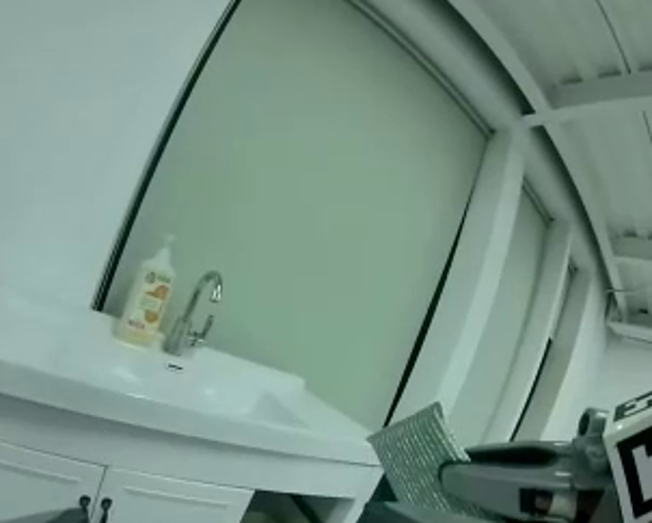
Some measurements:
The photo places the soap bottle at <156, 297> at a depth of 74.0 cm.
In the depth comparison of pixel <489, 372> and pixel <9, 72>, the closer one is pixel <9, 72>.
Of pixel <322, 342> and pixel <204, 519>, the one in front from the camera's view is pixel <204, 519>.
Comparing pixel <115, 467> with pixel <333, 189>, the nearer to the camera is pixel <115, 467>.
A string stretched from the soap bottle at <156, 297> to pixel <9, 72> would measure 77.0 cm.
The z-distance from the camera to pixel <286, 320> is 119.9 cm.
